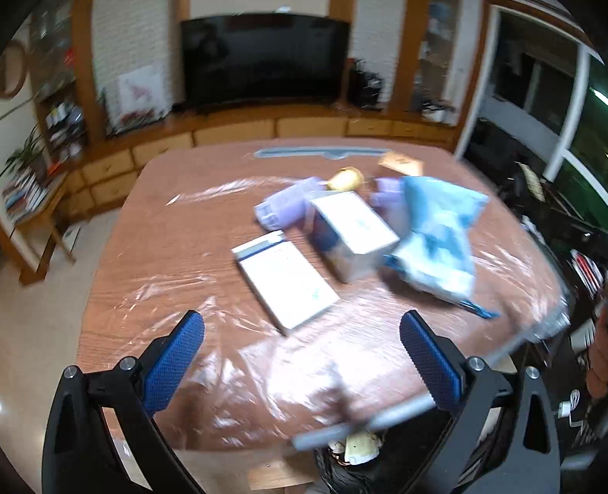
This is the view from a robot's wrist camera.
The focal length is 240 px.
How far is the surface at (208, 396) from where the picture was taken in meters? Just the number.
0.141
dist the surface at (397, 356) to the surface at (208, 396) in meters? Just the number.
0.154
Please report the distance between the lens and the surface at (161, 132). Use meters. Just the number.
1.251
